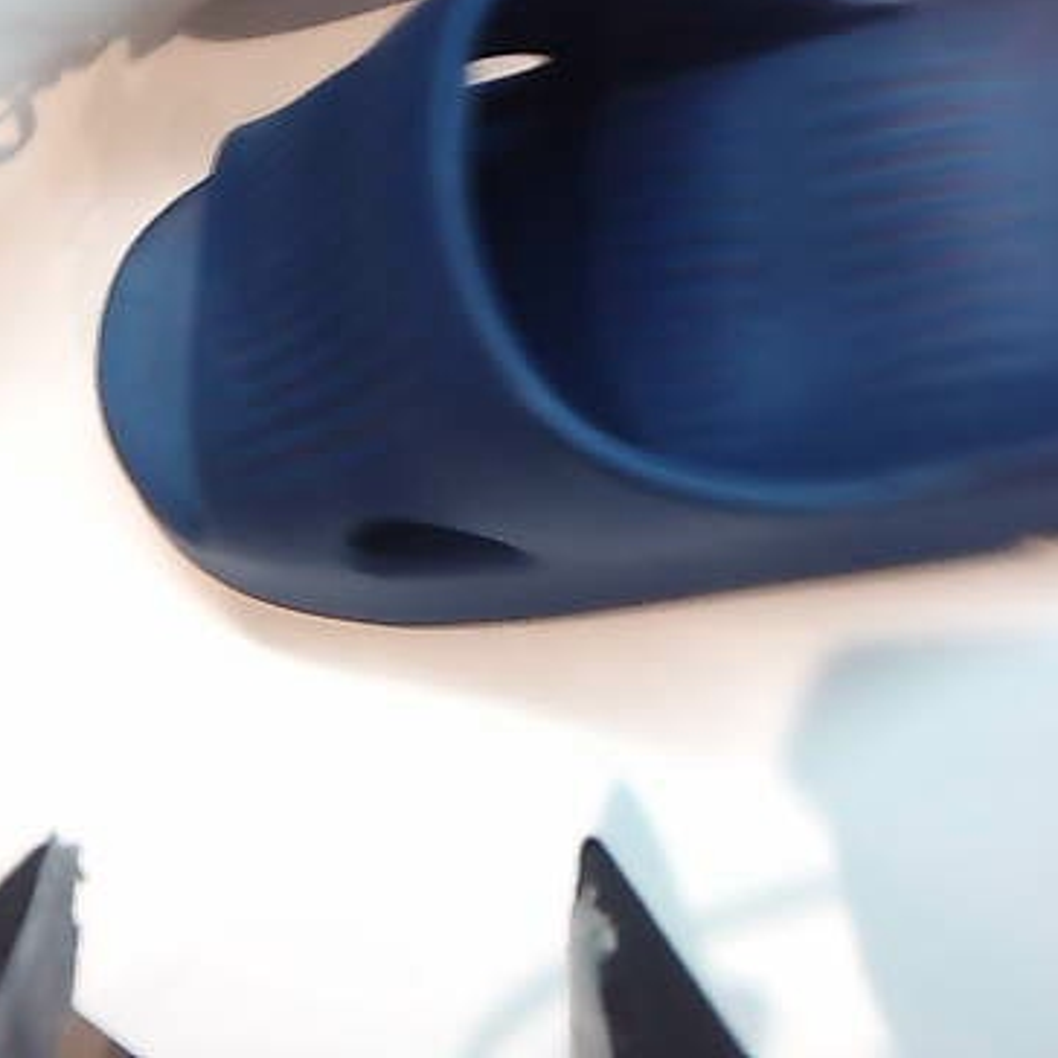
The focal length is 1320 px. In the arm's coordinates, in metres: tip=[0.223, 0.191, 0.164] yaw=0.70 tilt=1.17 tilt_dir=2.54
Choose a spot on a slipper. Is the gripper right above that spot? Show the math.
Slipper: pixel (803, 274)
Going straight down, the gripper lands at: (882, 1025)
Gap right in the picture ≈ 0.011 m (measured parallel to the ground, though from here the point appears left of the landing spot)
Gap up in the picture ≈ 0.112 m
Picture right, in the arm's axes = (cos(yaw), sin(yaw)) = (cos(0.70), sin(0.70)) = (0.765, 0.644)
Picture up, in the arm's axes = (-sin(yaw), cos(yaw)) = (-0.644, 0.765)
Move = gap right * picture right + gap up * picture up = 0.011 * (0.765, 0.644) + 0.112 * (-0.644, 0.765) = (-0.064, 0.093) m
New position = tip + move = (0.223, 0.191) + (-0.064, 0.093) = (0.159, 0.284) m
Length of the move = sqrt((-0.064)^2 + 0.093^2) = 0.113 m
Lined up (within 0.02 m)? 0.113 >= 0.02, so no
